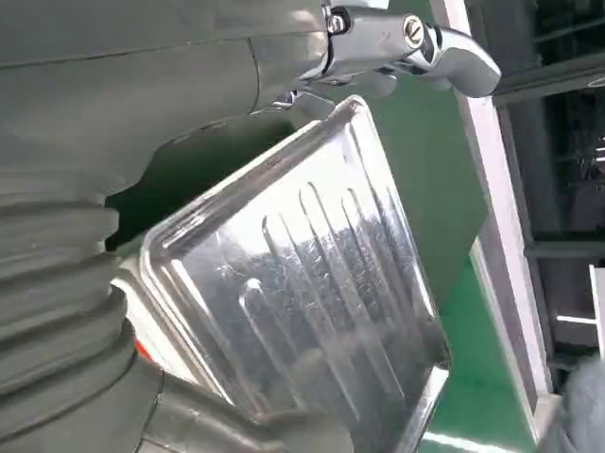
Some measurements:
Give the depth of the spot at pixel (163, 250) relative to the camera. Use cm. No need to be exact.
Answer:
21 centimeters
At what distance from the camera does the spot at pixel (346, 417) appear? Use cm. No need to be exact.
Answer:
33 centimeters
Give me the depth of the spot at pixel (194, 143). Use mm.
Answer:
310 millimeters
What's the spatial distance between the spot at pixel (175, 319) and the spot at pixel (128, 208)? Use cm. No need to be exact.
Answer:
9 centimeters
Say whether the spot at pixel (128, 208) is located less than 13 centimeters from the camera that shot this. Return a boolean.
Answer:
false
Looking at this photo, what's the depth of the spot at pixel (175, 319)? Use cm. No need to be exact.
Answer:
22 centimeters
